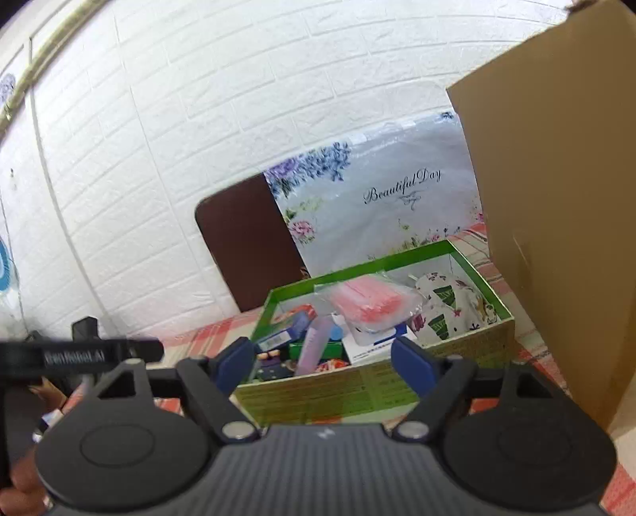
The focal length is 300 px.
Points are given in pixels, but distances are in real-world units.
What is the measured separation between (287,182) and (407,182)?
0.229 metres

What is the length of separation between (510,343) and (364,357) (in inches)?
5.73

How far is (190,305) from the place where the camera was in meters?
0.620

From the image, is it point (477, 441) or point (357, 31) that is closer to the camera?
point (477, 441)

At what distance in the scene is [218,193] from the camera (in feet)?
1.748

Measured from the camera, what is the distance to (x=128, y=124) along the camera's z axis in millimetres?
472

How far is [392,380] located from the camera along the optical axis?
24.4 centimetres

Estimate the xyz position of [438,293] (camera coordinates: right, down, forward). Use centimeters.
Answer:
(12.6, 2.2, 31.5)

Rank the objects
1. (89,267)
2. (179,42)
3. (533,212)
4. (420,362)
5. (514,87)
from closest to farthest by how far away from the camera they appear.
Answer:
(420,362)
(514,87)
(533,212)
(179,42)
(89,267)

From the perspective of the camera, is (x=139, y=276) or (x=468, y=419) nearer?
(x=468, y=419)

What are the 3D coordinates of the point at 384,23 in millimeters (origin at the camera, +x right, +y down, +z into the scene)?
(122, -525, 442)

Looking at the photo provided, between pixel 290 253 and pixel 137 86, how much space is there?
511mm

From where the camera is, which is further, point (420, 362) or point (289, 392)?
point (289, 392)

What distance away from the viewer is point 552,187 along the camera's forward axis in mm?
163

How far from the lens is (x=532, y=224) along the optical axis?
221mm

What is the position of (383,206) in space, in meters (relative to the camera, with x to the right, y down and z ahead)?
(0.112, -0.131, 0.555)

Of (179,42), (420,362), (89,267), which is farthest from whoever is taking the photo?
(89,267)

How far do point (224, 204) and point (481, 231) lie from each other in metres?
0.505

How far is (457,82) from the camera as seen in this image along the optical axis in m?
0.274

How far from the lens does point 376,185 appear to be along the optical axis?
1.772 ft

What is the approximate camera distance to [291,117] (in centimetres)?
50.8

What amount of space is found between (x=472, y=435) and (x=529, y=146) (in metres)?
0.223

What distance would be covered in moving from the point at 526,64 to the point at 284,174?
1.495ft
